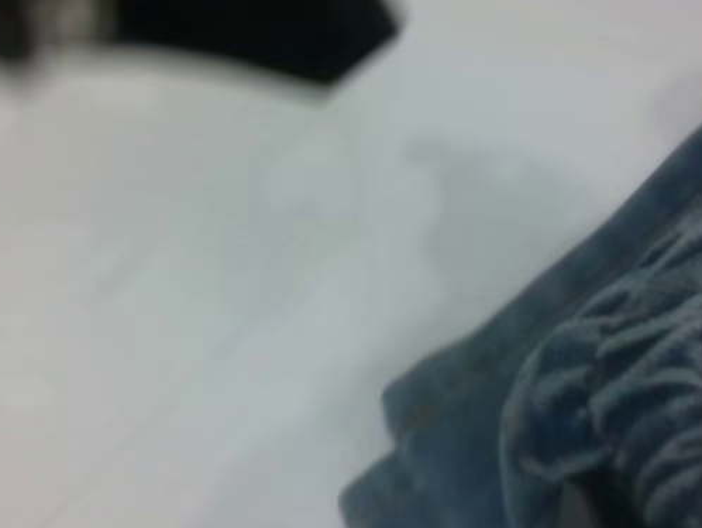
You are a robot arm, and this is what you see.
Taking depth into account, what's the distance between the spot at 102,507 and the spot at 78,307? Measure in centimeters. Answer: 10.8 centimeters
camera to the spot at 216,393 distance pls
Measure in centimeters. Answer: 35.1 centimeters
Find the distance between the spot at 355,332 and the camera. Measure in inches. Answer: 13.2 inches
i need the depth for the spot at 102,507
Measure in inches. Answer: 13.7 inches
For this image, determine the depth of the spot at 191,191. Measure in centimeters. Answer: 42.0 centimeters
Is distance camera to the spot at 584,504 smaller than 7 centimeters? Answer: no
